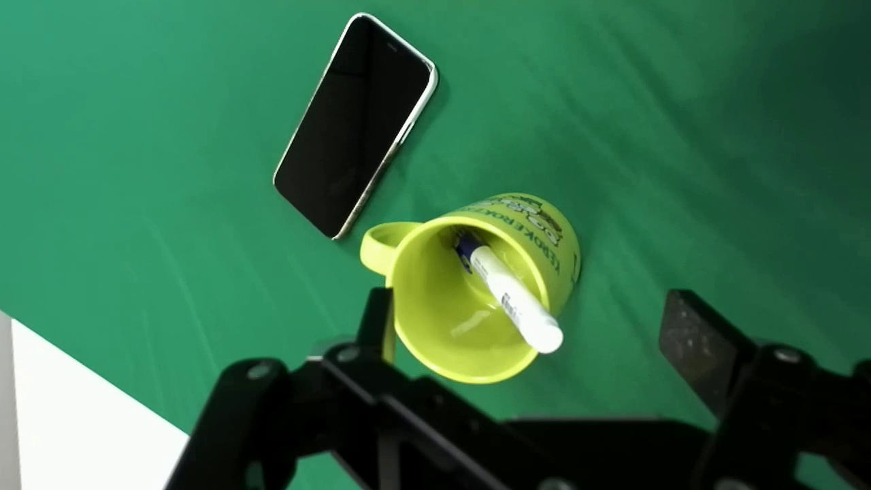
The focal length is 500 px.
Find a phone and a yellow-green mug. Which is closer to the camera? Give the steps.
Phone: at (379, 79), depth ~ 33.0 cm
Yellow-green mug: at (458, 334), depth ~ 28.0 cm
Depths: 28.0 < 33.0
Closer: yellow-green mug
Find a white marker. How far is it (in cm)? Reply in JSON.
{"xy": [536, 325], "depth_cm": 20.5}
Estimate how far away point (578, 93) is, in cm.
28.6
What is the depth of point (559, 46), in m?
0.285
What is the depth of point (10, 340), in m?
0.750
